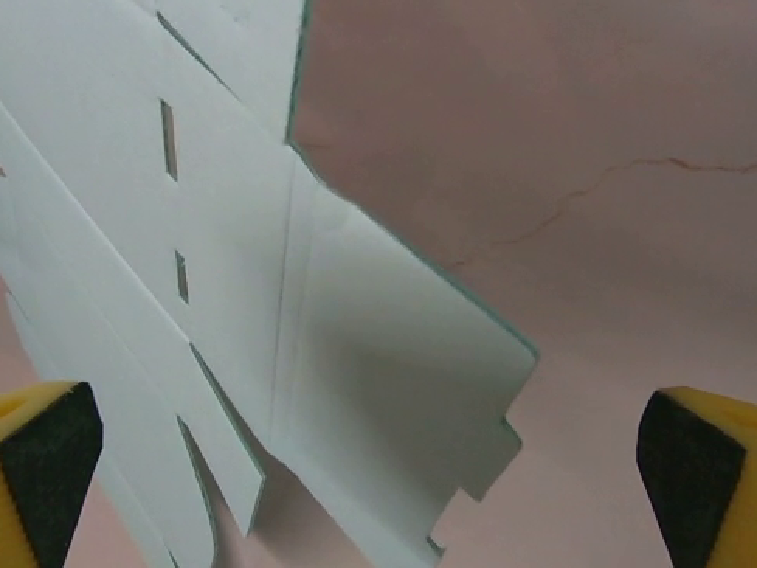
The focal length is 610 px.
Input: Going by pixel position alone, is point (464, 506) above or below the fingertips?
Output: In the 2D image, point (464, 506) is below the fingertips.
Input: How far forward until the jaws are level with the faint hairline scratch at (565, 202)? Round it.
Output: The approach depth from the fingertips to the faint hairline scratch at (565, 202) is about 16 centimetres.
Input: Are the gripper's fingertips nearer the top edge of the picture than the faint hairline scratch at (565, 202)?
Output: No.
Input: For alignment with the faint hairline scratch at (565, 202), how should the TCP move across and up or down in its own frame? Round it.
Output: In the gripper's own frame, pointing the fingers straight at the faint hairline scratch at (565, 202) calls for a shift of 8 centimetres right and 5 centimetres down.
